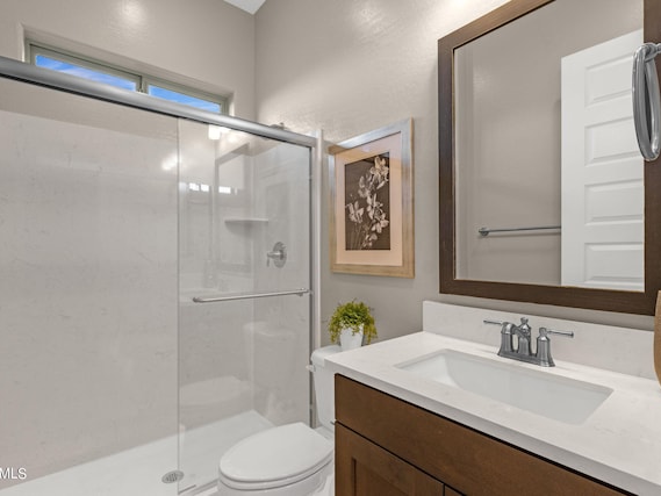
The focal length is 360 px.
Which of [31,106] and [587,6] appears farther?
[31,106]

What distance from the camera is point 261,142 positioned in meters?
1.90

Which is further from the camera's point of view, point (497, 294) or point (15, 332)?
point (15, 332)

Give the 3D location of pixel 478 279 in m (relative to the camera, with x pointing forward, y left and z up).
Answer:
(1.31, -0.52, -0.11)

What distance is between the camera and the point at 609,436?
0.66 metres

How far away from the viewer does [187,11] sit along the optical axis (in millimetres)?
2212

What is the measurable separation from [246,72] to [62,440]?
2462mm

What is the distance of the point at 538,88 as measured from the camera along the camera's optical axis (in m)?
1.17

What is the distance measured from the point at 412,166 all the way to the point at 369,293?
0.62m

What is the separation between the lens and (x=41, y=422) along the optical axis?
68.7 inches

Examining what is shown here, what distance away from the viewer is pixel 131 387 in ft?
6.54

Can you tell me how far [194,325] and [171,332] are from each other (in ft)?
1.40

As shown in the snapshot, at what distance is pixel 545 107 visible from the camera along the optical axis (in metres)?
1.15

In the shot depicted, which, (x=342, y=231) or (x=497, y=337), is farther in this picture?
(x=342, y=231)

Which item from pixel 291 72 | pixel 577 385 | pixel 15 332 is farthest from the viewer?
pixel 291 72

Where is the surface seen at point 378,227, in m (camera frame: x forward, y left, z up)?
(1.69, -0.22, 0.10)

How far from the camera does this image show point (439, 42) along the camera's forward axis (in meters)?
1.42

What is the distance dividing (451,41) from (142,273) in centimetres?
191

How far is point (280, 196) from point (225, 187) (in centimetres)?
30

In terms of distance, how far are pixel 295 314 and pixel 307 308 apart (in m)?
0.07

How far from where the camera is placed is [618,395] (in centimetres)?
85

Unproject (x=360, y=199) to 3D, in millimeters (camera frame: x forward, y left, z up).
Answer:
(1778, -145, 239)

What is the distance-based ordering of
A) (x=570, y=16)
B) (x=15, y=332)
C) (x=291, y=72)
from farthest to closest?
(x=291, y=72) > (x=15, y=332) > (x=570, y=16)
